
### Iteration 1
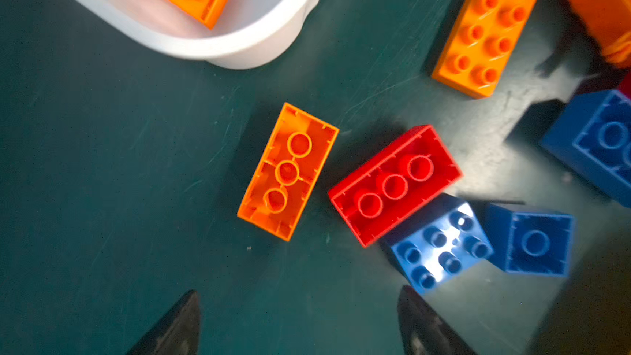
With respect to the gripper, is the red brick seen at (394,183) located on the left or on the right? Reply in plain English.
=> From what I can see, right.
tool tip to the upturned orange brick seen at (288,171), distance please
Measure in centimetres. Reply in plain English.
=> About 6.1 cm straight-line.

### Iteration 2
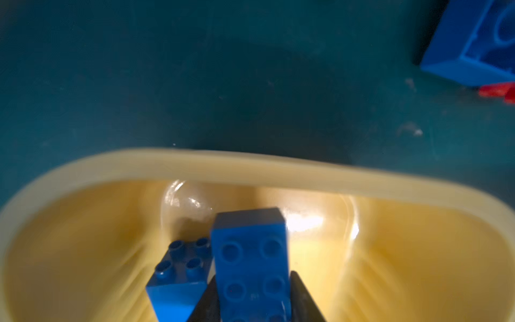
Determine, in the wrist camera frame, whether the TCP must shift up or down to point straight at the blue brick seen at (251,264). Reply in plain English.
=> Looks like up.
